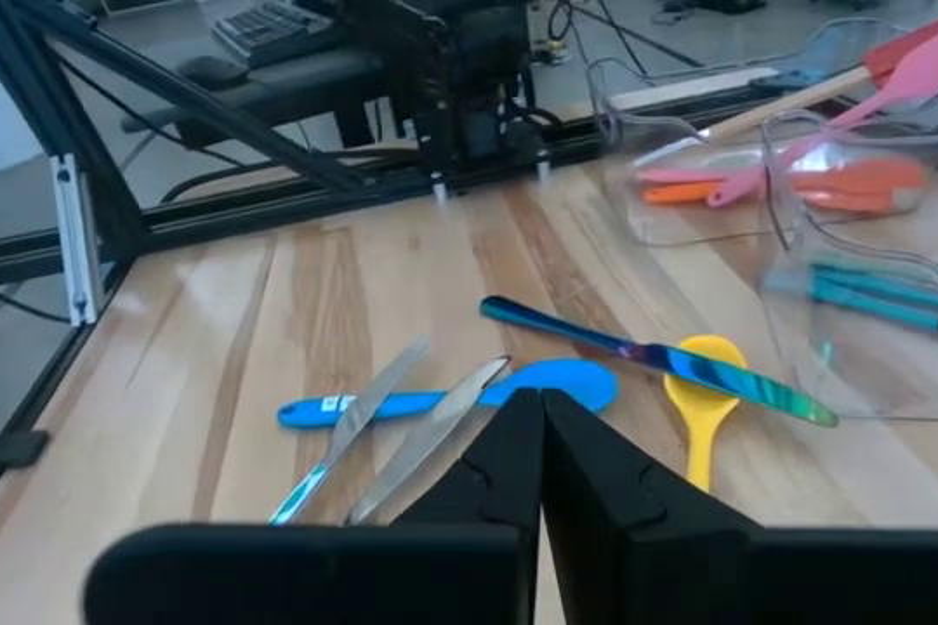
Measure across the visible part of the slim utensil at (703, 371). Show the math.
Actual size ≈ 22.2 cm
Opposite edges: (484, 300), (834, 414)
Size in pixels = √((834 - 484)² + (414 - 300)²) = 368 px
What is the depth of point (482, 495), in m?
0.07
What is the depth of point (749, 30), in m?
3.74
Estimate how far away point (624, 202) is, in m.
0.51
